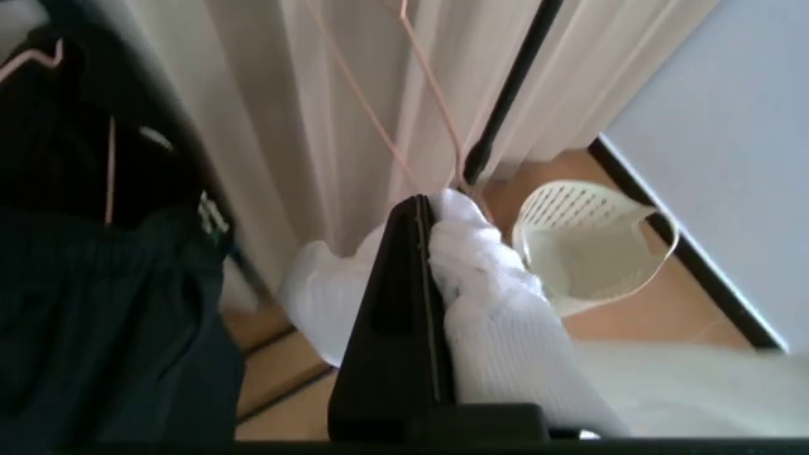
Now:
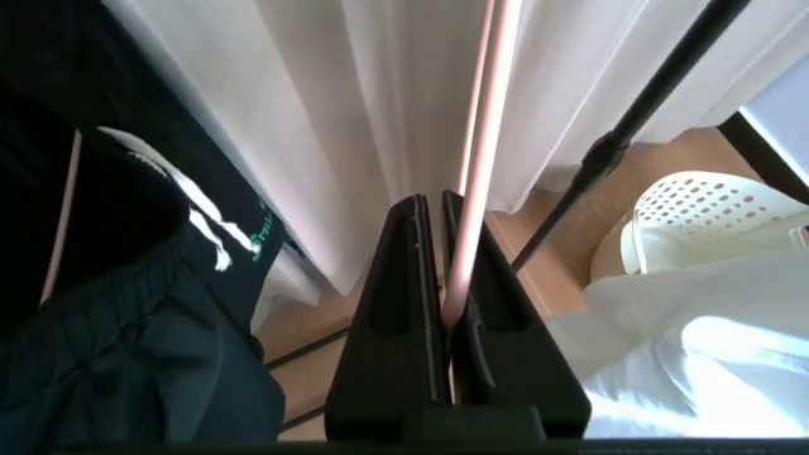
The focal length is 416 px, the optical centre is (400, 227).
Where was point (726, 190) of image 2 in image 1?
[588, 195]
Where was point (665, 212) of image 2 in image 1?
[549, 216]
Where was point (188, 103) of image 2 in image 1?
[170, 122]
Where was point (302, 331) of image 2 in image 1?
[241, 340]
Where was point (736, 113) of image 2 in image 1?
[597, 137]
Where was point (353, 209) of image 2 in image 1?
[289, 218]
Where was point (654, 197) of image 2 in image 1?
[538, 203]
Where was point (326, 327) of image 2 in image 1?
[264, 335]
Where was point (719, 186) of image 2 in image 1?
[583, 192]
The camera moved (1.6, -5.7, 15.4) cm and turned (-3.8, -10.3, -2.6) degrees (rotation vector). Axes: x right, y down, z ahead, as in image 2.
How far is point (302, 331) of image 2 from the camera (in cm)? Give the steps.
In image 1: (241, 340)
Lens distortion: small
With the camera's turn undone = (241, 340) rotated by (3.8, 10.3, 2.6) degrees = (320, 301)
Parallax in y = 301 - 331 = -30 px
Pixels from centre = 301 - 227 = 74 px
Depth = (focal length * move down - pixels from centre * move ahead) / parallax = (416 * (-5.7) - 74 * 15.4) / (-30) = (-2371.2 - 1139.6) / (-30) = -3510.8 / (-30) = 117.0 cm
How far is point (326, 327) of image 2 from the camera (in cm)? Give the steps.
In image 1: (264, 335)
Lens distortion: small
With the camera's turn undone = (264, 335) rotated by (3.8, 10.3, 2.6) degrees = (340, 298)
Parallax in y = 298 - 327 = -29 px
Pixels from centre = 298 - 227 = 71 px
Depth = (focal length * move down - pixels from centre * move ahead) / parallax = (416 * (-5.7) - 71 * 15.4) / (-29) = (-2371.2 - 1093.4) / (-29) = -3464.6 / (-29) = 119.5 cm
